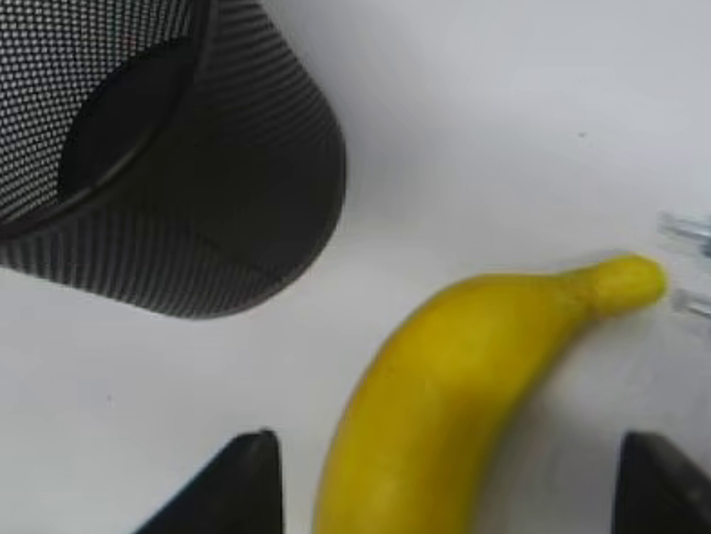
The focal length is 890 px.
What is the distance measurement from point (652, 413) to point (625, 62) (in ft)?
0.293

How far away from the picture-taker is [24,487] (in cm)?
24.0

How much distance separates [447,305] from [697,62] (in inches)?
3.60

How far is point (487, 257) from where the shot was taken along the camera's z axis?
0.730ft

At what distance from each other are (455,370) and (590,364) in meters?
0.041

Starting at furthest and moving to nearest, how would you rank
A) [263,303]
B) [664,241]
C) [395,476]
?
[263,303], [664,241], [395,476]

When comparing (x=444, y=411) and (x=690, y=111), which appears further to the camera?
(x=690, y=111)

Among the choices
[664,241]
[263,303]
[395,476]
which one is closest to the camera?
[395,476]

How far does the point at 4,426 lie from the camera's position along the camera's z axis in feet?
0.803

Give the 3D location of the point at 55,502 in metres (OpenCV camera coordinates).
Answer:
(-0.076, 0.060, 0.237)

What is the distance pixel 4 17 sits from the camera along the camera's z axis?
0.667 ft

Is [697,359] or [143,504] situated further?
[143,504]

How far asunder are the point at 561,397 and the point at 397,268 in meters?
0.052

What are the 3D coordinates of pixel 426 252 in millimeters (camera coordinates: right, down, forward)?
(18, -4, 227)

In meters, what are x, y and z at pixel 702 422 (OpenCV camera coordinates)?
(0.081, 0.036, 0.203)

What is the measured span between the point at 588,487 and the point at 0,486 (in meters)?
0.151

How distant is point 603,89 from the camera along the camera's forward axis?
0.736 feet

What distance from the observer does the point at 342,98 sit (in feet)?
0.789

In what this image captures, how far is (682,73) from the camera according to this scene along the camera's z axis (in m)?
0.220

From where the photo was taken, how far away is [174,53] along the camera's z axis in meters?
0.247

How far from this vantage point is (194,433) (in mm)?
232

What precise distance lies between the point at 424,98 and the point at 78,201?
11.5cm

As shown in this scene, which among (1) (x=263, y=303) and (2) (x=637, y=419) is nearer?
(2) (x=637, y=419)
